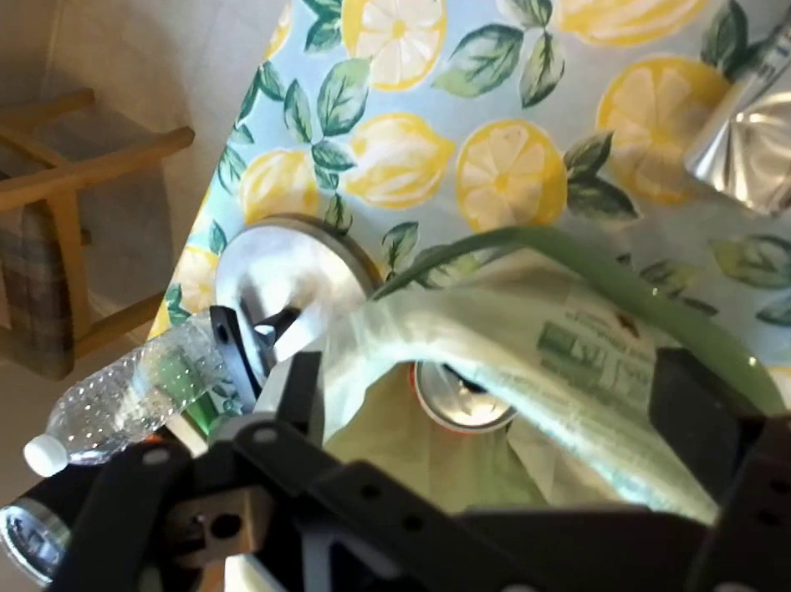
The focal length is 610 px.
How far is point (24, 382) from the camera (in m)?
1.541
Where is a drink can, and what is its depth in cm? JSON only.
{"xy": [460, 405], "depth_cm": 28.2}
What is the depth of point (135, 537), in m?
0.088
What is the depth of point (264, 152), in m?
0.464
